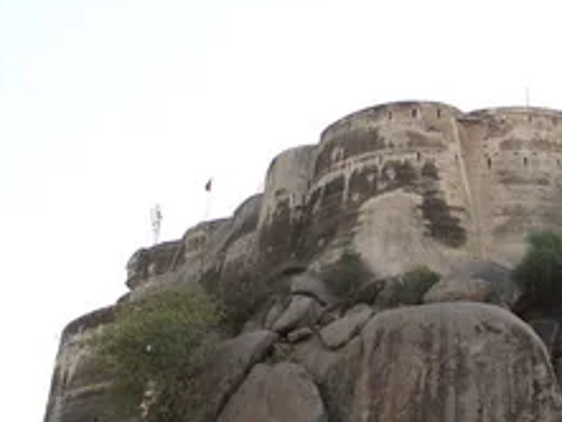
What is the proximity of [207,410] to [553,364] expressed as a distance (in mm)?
8425

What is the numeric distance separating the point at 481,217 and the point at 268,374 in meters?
11.5

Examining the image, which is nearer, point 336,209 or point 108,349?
point 108,349

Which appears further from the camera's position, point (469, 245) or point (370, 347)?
point (469, 245)

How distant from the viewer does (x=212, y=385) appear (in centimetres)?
3247

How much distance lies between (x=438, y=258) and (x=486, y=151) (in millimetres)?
5179

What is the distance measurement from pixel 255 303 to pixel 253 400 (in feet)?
20.3

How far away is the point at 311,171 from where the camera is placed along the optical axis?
44095mm

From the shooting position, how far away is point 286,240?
42740mm

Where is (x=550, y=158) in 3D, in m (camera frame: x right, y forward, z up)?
(8.61, 41.73, 1.66)

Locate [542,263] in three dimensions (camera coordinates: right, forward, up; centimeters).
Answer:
(672, 3356, -134)

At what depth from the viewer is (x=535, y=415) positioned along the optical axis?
29196 mm

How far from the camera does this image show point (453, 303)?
31.4m

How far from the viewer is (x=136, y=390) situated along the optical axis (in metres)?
33.2

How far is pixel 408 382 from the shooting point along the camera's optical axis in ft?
98.1

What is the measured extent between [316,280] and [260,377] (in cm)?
570

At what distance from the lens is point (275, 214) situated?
43.9m

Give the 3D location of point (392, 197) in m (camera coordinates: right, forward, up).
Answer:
(3.40, 39.87, 0.42)

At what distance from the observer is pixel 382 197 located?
1575 inches

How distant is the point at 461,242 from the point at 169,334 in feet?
34.8

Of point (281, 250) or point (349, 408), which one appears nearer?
point (349, 408)
